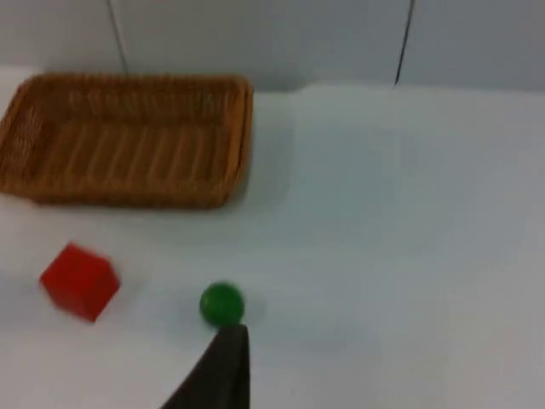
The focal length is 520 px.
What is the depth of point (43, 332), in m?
0.512
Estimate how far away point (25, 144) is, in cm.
64.7
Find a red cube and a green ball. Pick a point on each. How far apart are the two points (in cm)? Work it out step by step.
Red cube: pixel (79, 280), depth ≈ 48.8 cm
Green ball: pixel (222, 303), depth ≈ 48.6 cm
Offset across the image ≈ 13.5 cm
Depth offset = 48.8 - 48.6 = 0.2 cm
Distance = √(offset across the image² + depth offset²) = √(13.5² + 0.2²) = 13.5 cm
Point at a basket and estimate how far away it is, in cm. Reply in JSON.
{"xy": [128, 192], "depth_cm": 54.6}
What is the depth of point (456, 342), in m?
0.494
